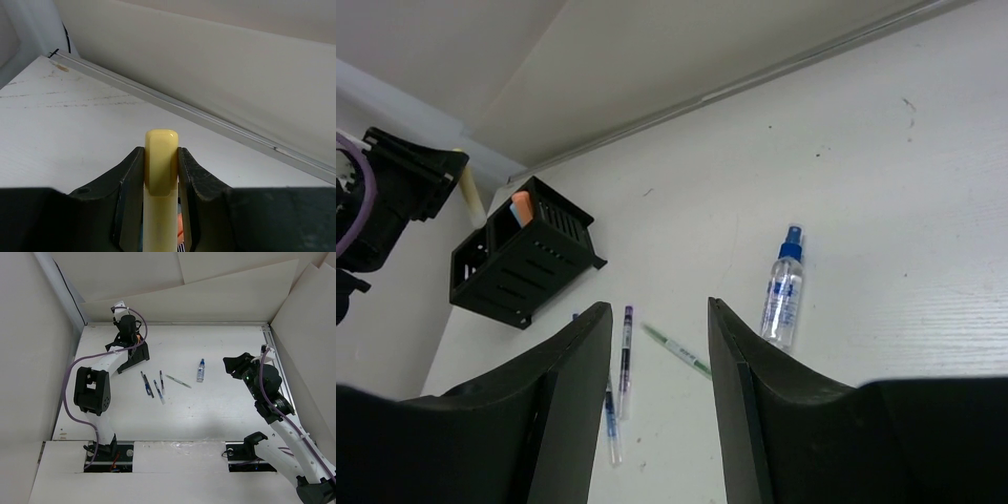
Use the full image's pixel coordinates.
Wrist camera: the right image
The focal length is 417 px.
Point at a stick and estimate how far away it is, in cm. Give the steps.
Location: (471, 196)
Edges: (462, 171), (481, 226)
Apparent size = √((481 - 462)² + (226 - 171)²) = 58 px
Physical size ≈ 7.6 cm
Depth = focal length · physical size / apparent size = 417 · 7.6 / 58 = 54.6 cm
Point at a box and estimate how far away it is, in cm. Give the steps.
Location: (530, 263)
Edges: (471, 310), (580, 209)
Apparent size = √((580 - 471)² + (310 - 209)²) = 149 px
Physical size ≈ 21.9 cm
Depth = focal length · physical size / apparent size = 417 · 21.9 / 149 = 61.3 cm
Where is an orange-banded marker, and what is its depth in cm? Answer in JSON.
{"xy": [521, 203], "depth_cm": 56.3}
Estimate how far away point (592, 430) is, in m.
0.109
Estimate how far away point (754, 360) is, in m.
0.089
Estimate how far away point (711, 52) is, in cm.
61.9
